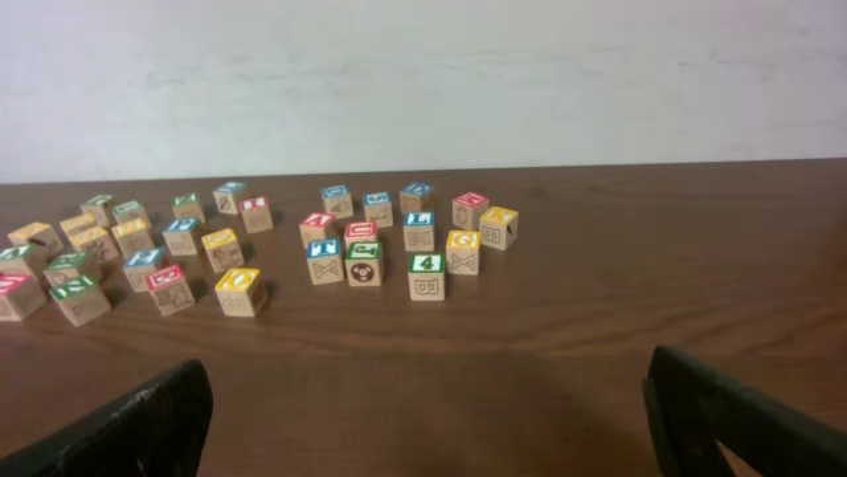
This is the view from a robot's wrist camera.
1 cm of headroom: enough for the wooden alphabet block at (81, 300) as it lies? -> no
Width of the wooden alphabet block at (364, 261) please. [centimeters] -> 3.3 cm
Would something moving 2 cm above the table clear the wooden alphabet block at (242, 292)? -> no
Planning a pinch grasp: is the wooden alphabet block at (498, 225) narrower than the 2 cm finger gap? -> no
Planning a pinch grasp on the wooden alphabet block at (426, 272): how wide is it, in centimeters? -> 2.9 cm
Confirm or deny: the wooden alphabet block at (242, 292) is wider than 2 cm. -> yes
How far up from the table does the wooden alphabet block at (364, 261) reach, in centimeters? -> 3.1 cm
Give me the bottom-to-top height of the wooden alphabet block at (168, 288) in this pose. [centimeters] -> 3.1 cm
